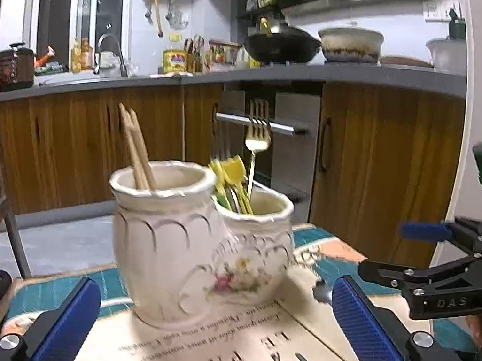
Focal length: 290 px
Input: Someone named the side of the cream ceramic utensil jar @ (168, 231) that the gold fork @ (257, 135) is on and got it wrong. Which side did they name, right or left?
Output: left
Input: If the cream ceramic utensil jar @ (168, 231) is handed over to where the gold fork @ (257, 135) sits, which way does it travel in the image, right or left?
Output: right
